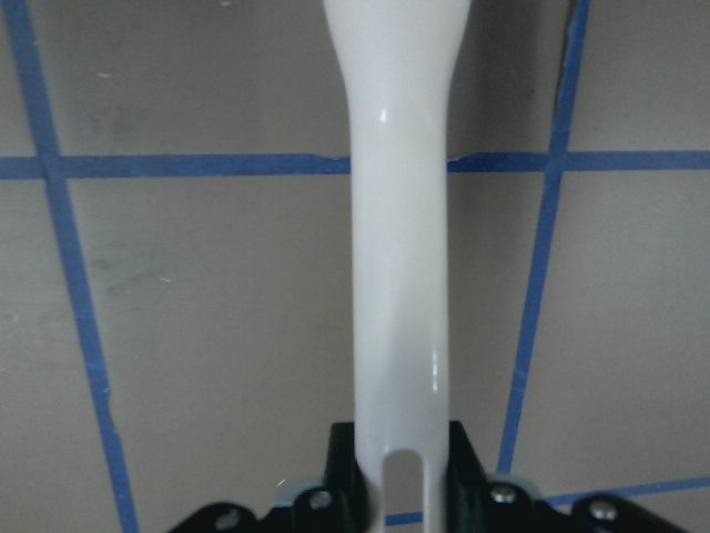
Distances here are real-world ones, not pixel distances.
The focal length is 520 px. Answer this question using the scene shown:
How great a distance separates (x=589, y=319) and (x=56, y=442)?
0.312 m

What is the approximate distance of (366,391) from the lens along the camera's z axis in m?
0.124

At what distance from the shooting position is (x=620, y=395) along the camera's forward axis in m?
0.330

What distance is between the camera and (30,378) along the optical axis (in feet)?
0.876

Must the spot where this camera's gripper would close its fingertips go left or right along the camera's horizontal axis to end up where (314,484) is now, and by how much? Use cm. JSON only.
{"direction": "left", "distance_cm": 2.2}

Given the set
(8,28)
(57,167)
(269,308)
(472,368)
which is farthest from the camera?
(472,368)

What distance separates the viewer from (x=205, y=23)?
214mm

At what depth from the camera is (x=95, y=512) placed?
1.014 feet

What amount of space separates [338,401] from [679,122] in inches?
9.21

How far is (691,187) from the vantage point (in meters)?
0.275

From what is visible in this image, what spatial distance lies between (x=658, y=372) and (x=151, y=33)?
0.341 m

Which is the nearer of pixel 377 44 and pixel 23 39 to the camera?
pixel 377 44

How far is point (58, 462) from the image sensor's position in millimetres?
290

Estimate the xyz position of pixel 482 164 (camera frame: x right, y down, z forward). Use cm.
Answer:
(6.2, -5.1, 25.4)

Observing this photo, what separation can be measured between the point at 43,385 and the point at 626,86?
33.0 centimetres

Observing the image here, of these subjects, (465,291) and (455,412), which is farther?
(455,412)

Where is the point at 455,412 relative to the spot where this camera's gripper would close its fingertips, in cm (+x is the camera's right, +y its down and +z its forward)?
(4.9, 3.1, 15.7)

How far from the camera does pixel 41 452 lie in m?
0.287

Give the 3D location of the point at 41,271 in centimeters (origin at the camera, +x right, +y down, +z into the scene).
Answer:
(-15.0, 0.2, 24.6)

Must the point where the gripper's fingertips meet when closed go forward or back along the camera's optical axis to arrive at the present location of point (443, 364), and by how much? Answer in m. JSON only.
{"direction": "back", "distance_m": 0.035}

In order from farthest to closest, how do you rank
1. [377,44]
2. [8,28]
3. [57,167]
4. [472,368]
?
[472,368], [57,167], [8,28], [377,44]

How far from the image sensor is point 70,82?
215mm

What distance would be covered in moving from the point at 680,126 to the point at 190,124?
0.240 metres

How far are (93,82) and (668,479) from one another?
1.430ft

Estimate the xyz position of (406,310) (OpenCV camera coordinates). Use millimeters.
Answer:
(12, 10, 120)

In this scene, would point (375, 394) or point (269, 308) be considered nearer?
point (375, 394)

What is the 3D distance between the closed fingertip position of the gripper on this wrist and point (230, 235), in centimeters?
13.9
